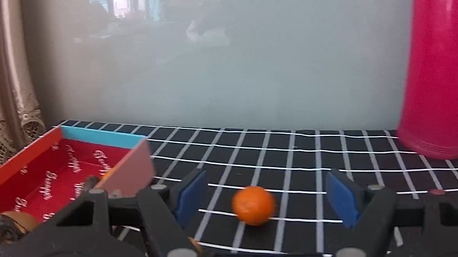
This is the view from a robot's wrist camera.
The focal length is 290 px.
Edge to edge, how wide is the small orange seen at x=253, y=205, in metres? 0.041 metres.
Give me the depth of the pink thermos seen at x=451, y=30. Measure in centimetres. 31.4 centimetres.
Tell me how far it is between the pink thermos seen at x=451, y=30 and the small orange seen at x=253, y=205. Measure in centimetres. 32.7 centimetres.
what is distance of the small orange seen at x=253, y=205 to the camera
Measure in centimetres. 25.8 centimetres.
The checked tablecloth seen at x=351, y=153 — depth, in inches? 15.6 inches.
